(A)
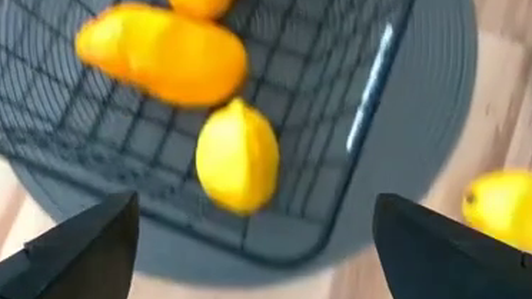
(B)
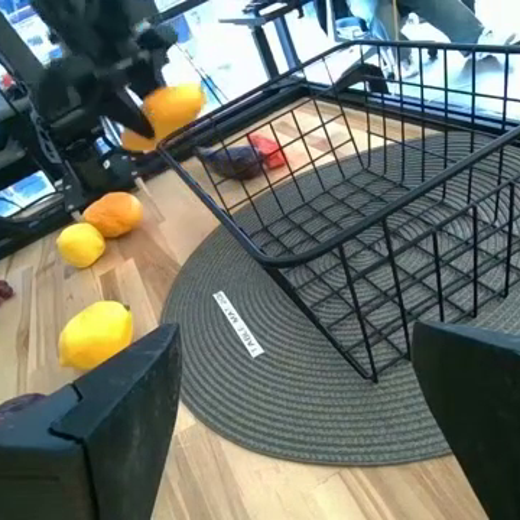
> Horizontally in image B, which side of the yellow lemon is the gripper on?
right
